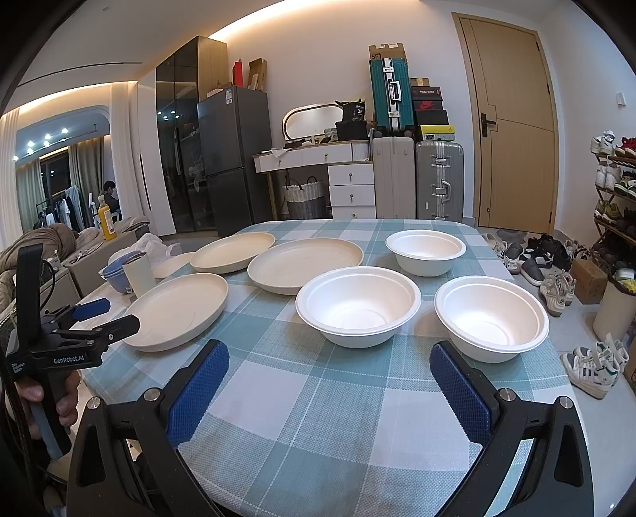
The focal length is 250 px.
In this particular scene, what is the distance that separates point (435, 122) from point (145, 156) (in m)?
3.61

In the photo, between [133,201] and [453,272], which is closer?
[453,272]

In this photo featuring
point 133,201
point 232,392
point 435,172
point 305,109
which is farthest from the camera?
point 133,201

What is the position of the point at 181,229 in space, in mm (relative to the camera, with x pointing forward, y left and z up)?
(2833, 1999, 613)

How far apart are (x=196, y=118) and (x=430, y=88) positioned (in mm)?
2356

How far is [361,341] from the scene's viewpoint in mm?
237

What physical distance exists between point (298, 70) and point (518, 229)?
108.92 inches

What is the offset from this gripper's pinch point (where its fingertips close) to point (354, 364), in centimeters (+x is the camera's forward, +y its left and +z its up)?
(11.0, -2.5, -5.7)

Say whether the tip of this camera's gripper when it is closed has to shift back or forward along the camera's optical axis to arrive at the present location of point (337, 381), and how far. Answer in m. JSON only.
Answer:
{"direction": "forward", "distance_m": 0.091}

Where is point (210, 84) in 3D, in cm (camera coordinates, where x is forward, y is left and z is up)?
(181.5, 130.5, 208.1)

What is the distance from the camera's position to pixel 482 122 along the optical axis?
1578 mm

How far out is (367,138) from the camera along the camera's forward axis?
66.29 inches

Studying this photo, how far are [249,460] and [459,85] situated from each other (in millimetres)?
2606

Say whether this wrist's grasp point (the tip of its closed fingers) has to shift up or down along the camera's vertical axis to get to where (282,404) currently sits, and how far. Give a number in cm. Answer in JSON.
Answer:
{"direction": "down", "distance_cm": 8.3}

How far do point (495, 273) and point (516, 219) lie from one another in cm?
225.3

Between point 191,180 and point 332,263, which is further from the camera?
point 191,180

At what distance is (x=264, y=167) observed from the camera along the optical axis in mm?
2002

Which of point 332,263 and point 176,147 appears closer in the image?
point 332,263

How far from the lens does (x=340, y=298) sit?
32.5 centimetres

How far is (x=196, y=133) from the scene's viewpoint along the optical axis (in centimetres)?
207.5

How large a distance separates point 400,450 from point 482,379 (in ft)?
0.42

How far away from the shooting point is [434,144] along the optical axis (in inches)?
57.16

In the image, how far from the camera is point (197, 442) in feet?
0.51

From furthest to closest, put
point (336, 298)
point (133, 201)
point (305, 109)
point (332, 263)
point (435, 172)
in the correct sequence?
point (133, 201) → point (305, 109) → point (435, 172) → point (332, 263) → point (336, 298)

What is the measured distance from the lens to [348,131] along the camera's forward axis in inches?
66.70

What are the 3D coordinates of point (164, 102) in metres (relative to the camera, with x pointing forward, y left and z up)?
(1.985, 2.116, 2.204)

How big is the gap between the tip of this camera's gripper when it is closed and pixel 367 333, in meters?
0.09
